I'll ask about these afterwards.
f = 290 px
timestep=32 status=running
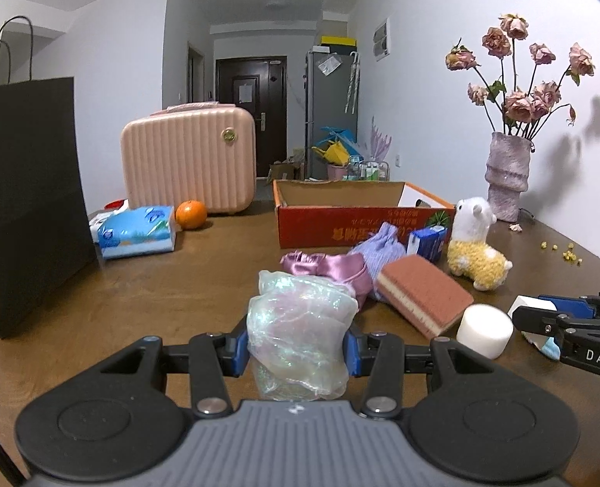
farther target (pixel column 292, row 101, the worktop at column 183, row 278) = pixel column 292, row 101
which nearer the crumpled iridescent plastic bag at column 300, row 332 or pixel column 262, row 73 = crumpled iridescent plastic bag at column 300, row 332
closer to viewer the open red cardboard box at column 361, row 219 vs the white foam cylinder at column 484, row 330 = white foam cylinder
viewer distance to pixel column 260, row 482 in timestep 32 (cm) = 3.6
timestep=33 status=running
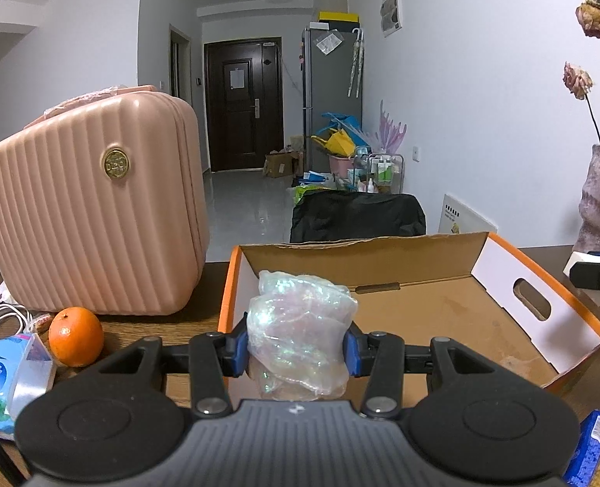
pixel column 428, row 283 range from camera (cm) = 34.5
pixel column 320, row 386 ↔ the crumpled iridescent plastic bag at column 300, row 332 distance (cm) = 2.5
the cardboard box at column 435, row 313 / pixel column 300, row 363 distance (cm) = 24.3
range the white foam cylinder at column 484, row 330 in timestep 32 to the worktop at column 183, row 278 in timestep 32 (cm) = 37.5
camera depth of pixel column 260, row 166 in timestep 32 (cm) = 484.6
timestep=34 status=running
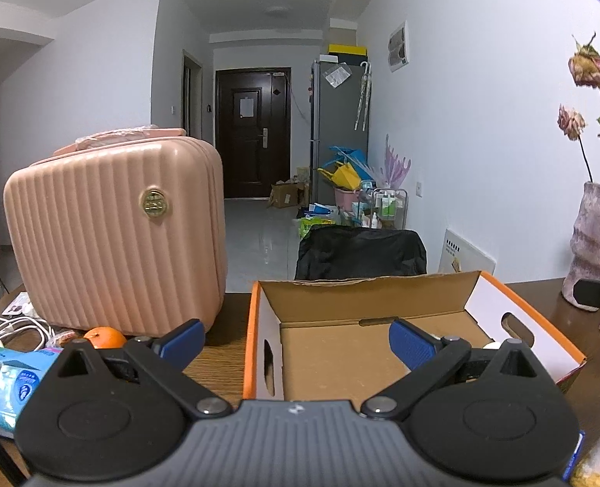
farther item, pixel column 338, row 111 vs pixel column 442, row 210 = pixel column 338, row 111
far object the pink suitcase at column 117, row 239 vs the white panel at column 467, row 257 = white panel
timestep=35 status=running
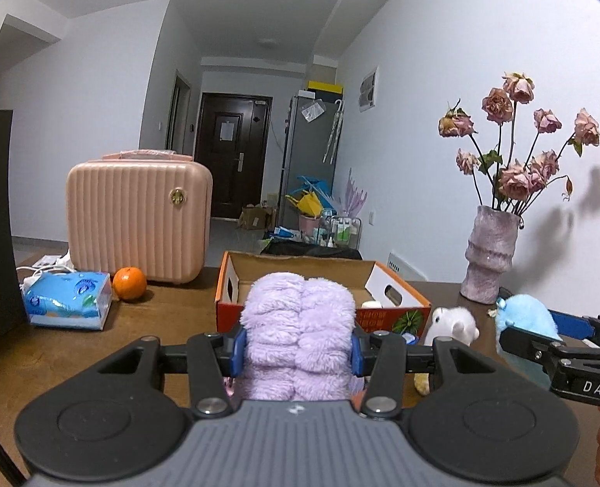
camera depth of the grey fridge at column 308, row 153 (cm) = 299.9
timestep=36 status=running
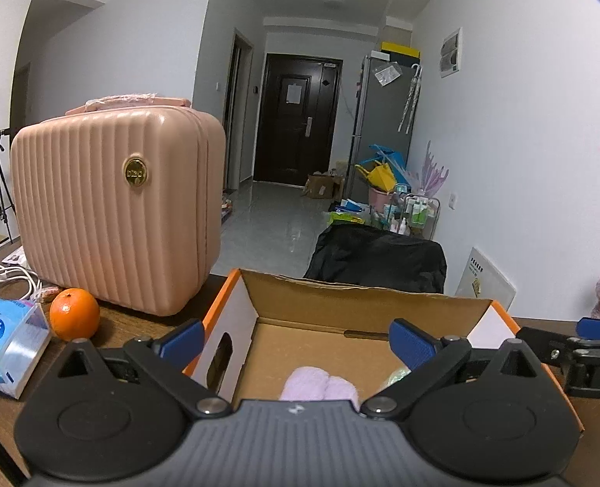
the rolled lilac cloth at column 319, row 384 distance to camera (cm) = 20.0
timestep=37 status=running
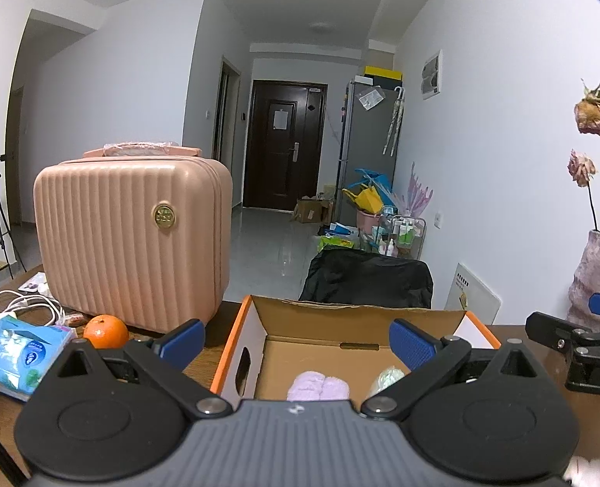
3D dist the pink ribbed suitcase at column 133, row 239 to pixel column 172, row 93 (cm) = 246.8
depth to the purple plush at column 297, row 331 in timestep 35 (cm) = 11.9
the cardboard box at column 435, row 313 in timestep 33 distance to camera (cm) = 29.7
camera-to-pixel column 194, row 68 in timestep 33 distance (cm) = 331.0
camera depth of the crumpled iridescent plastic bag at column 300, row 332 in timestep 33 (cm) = 11.3
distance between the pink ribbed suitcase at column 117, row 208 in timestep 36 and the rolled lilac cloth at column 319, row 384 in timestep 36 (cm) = 24.6
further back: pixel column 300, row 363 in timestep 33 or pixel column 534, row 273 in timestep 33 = pixel column 534, row 273 in timestep 33
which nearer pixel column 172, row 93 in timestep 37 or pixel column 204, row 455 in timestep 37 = pixel column 204, row 455 in timestep 37
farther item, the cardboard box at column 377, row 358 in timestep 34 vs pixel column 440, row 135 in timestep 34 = pixel column 440, row 135 in timestep 34
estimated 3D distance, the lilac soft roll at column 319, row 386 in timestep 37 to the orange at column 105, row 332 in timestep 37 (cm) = 25.3
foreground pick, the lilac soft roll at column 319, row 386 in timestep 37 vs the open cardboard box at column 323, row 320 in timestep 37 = lilac soft roll
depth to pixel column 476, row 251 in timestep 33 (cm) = 33.8
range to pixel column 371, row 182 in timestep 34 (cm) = 212.9
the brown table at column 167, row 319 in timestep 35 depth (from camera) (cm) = 41.1
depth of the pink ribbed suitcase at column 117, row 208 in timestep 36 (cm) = 24.6
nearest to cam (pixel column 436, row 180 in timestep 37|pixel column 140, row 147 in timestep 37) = pixel column 140, row 147 in timestep 37
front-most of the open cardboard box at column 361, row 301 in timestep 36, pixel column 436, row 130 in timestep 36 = open cardboard box at column 361, row 301 in timestep 36
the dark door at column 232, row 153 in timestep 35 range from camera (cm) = 455.6
